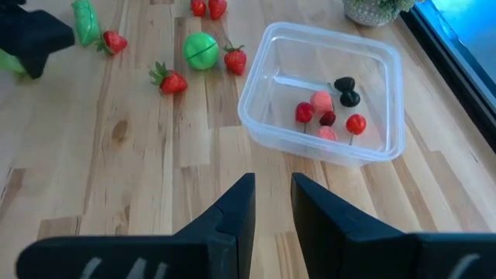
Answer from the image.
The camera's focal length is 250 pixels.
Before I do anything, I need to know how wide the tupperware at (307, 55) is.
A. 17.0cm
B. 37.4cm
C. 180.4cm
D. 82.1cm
A. 17.0cm
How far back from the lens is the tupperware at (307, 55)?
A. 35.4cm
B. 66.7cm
A. 35.4cm
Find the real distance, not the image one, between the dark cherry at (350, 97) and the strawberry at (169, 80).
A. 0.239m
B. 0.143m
A. 0.239m
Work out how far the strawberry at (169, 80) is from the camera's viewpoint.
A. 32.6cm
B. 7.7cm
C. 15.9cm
A. 32.6cm
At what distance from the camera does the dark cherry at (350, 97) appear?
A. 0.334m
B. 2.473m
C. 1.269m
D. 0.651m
A. 0.334m
